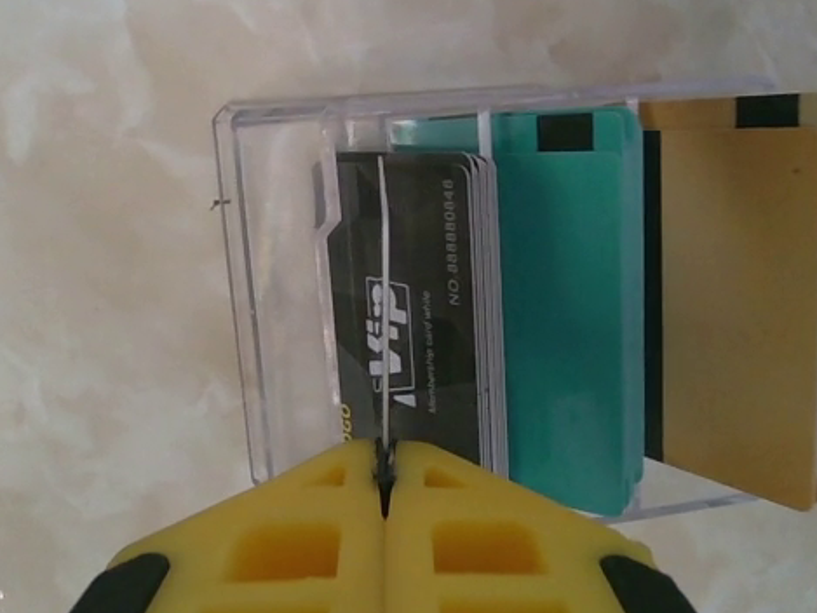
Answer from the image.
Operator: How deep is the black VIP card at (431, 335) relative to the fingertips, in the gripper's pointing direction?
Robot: 59 millimetres
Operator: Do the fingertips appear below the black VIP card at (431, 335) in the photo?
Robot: yes
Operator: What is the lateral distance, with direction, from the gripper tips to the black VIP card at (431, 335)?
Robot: right 10 millimetres
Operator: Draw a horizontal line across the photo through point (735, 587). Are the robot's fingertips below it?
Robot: no
